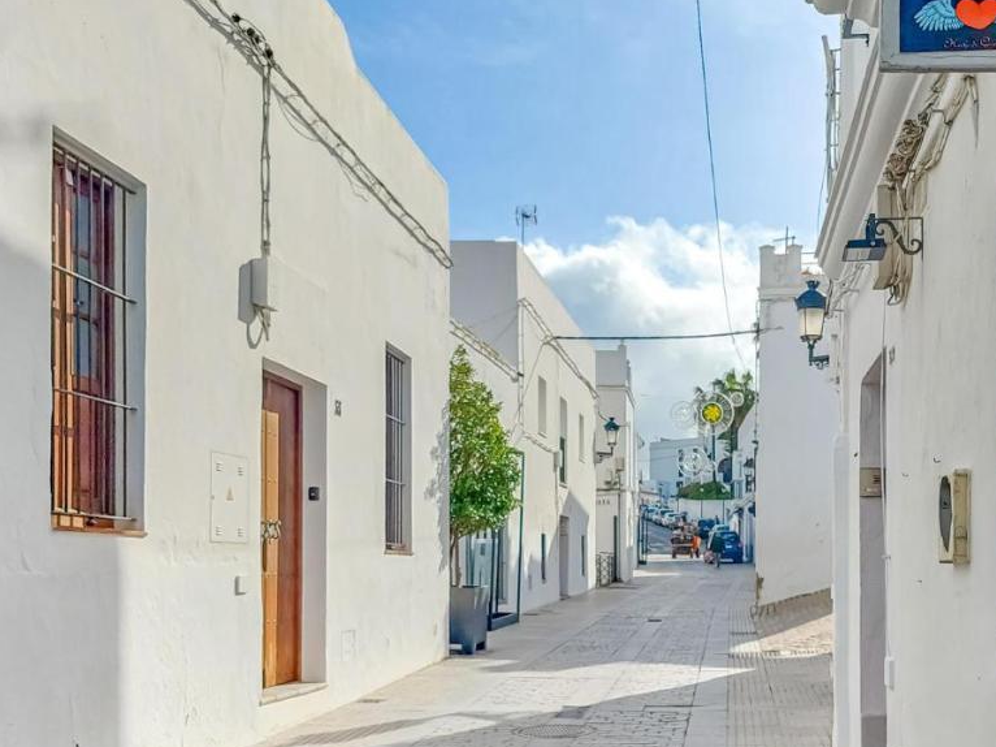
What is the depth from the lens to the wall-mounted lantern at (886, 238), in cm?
530.9
